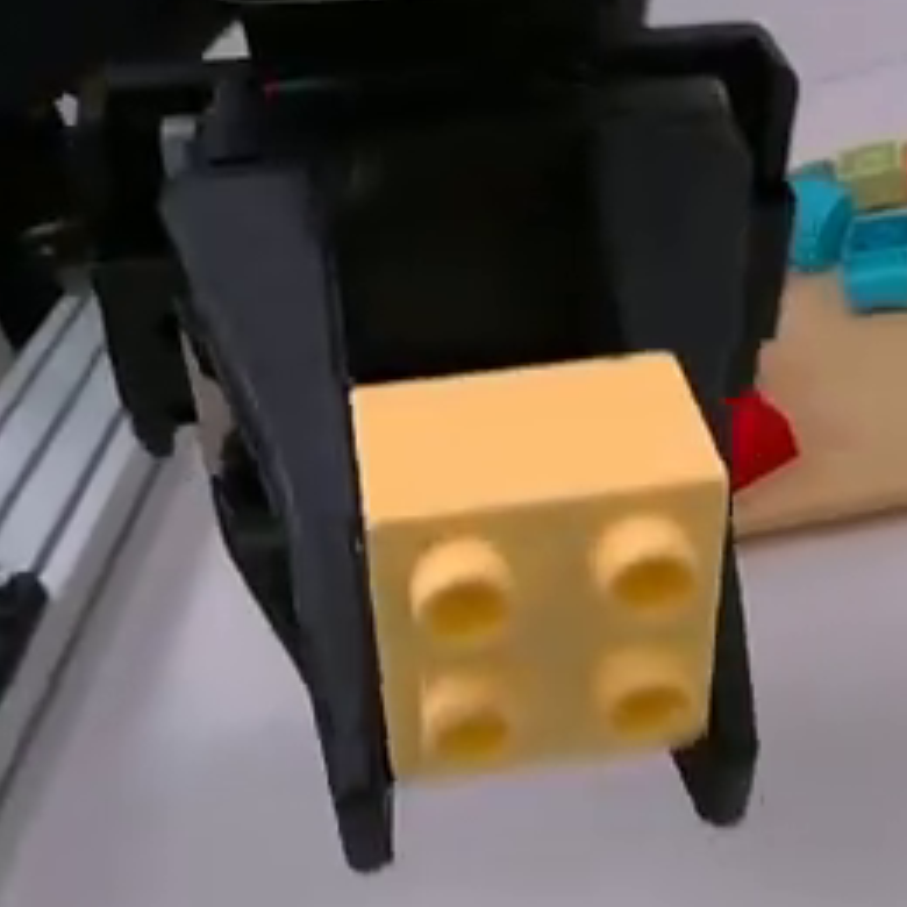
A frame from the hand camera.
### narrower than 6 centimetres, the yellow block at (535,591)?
Yes

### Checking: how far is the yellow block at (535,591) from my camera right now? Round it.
About 12 centimetres

